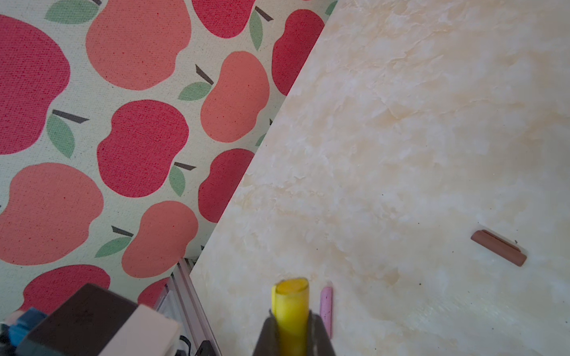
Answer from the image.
Distance to the spot at pixel (309, 102) exceeds distance to the spot at pixel (541, 171) by how much? Use meters. Reply in plain English.

The spot at pixel (309, 102) is more remote from the camera than the spot at pixel (541, 171) by 0.27 m.

What is the Euclidean distance between the spot at pixel (541, 171) and the spot at pixel (100, 226)? Use meters. Reply in plain English.

Taking depth into account, the spot at pixel (541, 171) and the spot at pixel (100, 226) are 0.67 m apart.

Find the distance between the spot at pixel (560, 208) and the camera. Use meters. Reply in plain English.

The z-distance from the camera to the spot at pixel (560, 208) is 0.23 m.

what is distance of the spot at pixel (310, 62) to the camera
Use meters. Reply in plain English.

The distance from the camera to the spot at pixel (310, 62) is 0.56 m.

